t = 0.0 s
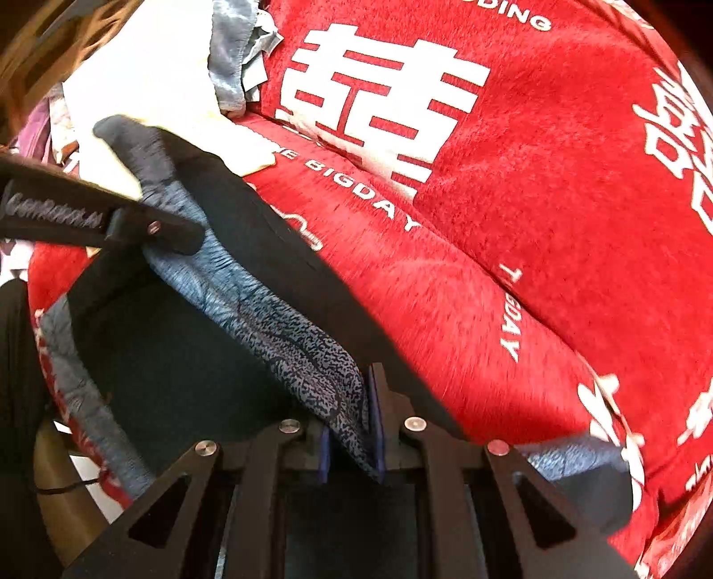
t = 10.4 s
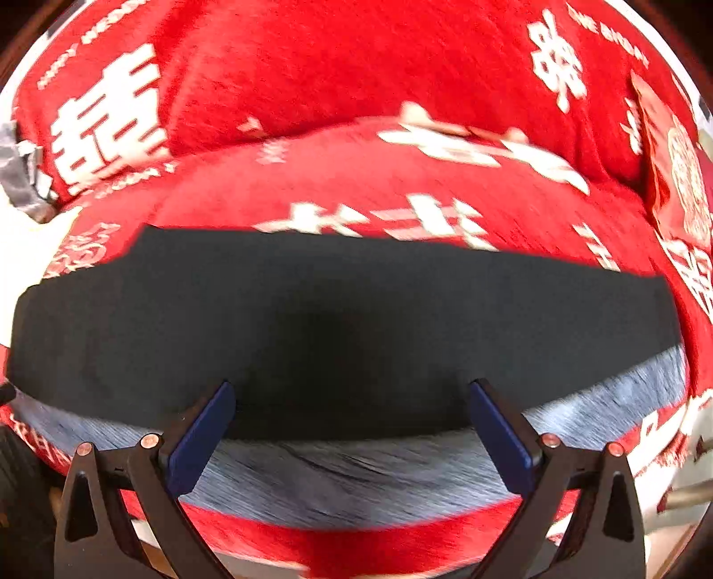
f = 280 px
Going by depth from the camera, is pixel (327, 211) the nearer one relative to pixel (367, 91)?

yes

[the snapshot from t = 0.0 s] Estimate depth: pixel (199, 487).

4.8 centimeters

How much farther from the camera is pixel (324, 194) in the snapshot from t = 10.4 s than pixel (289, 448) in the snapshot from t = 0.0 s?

18.0 centimeters

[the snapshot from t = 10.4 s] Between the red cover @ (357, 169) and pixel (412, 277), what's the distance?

17.9 centimeters

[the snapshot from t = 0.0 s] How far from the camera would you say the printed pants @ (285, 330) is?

11.5 centimeters

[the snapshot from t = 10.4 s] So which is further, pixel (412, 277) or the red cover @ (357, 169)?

the red cover @ (357, 169)

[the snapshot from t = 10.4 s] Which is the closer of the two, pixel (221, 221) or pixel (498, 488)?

pixel (498, 488)

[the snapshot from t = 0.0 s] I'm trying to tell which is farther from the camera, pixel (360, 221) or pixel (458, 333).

pixel (360, 221)

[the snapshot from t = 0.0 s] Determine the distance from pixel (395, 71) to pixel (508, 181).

23.6 centimeters

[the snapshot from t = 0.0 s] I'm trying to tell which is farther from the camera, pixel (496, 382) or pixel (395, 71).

pixel (395, 71)

